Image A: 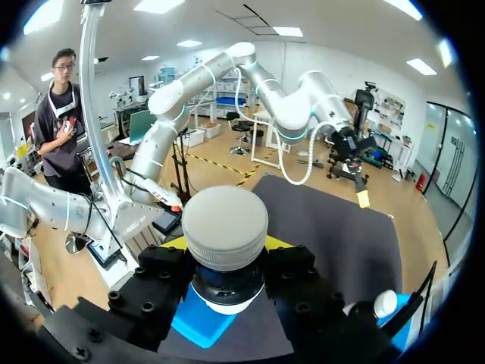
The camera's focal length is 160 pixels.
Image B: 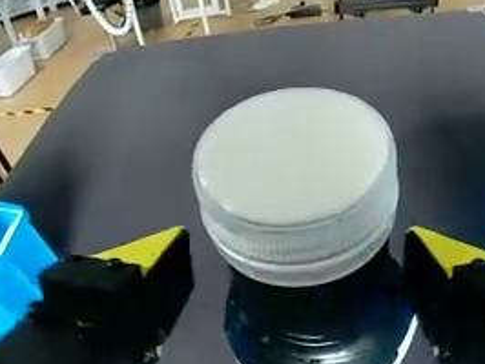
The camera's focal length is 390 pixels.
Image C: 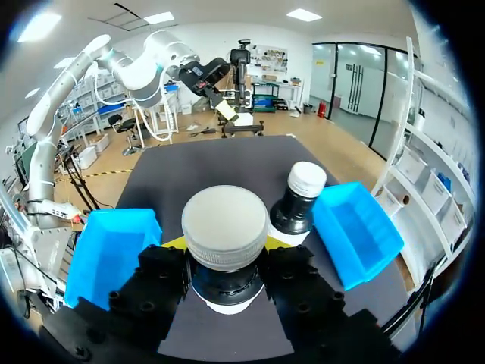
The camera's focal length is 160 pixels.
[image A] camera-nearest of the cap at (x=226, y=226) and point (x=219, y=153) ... cap at (x=226, y=226)
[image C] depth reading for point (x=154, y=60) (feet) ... 1.0
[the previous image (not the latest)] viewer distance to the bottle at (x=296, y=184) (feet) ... 0.2
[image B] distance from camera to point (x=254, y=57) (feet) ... 1.7
